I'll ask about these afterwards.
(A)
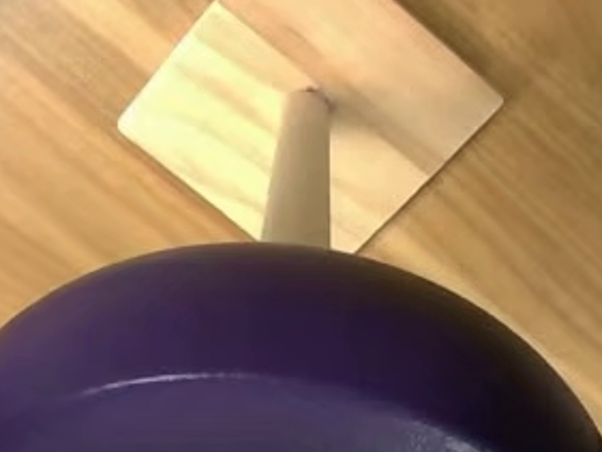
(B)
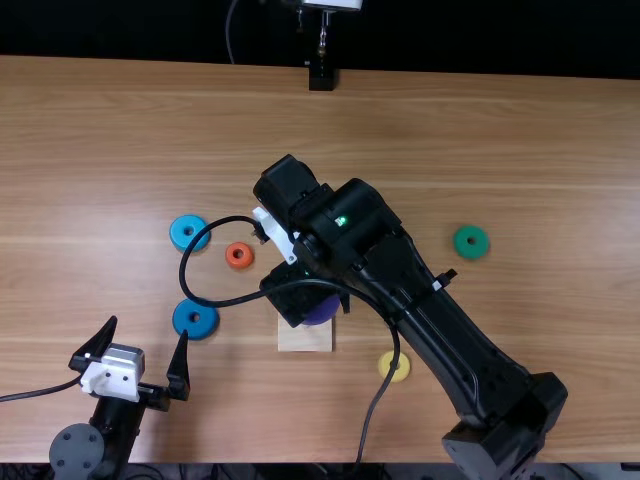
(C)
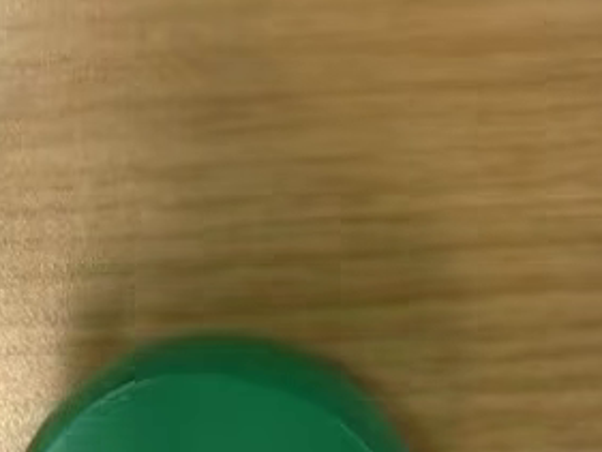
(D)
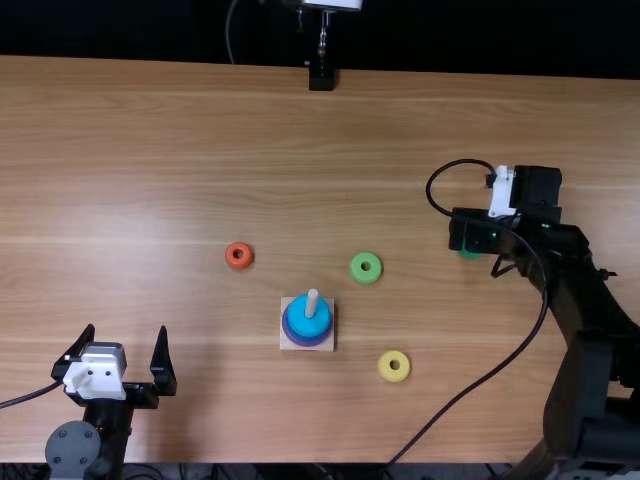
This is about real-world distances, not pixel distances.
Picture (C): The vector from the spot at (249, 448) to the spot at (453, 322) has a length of 37 mm.
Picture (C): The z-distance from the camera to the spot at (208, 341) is 112 mm.
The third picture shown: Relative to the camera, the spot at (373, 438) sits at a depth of 110 mm.
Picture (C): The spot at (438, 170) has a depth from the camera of 126 mm.
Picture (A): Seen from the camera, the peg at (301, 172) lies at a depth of 193 mm.
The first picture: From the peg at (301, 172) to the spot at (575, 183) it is 121 mm.
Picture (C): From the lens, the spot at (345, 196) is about 126 mm away.
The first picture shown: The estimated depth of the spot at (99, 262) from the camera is 293 mm.
